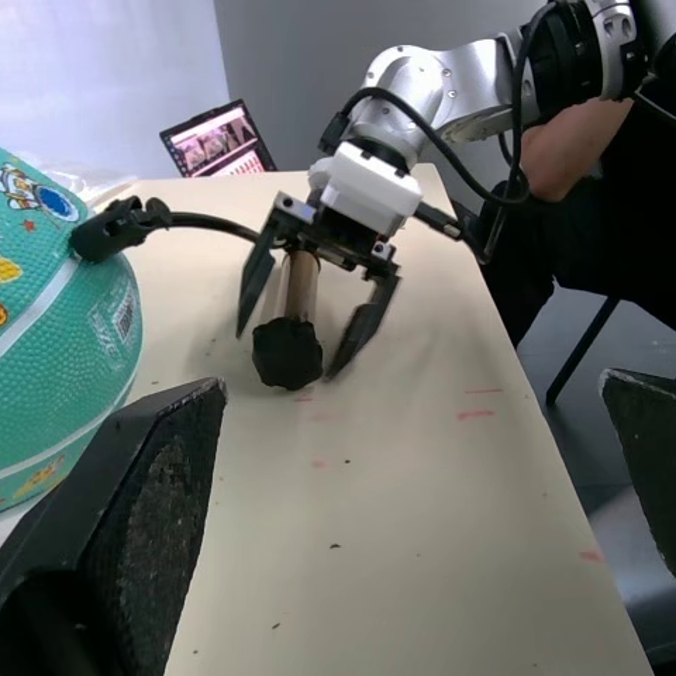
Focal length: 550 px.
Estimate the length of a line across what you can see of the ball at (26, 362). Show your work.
Real span ≈ 14.1 cm
Endpoints: (26, 164), (26, 500)
Apparent span = 500 - 164 = 336 px
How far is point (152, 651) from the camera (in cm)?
6.7
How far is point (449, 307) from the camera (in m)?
0.40
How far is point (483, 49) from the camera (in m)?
0.32
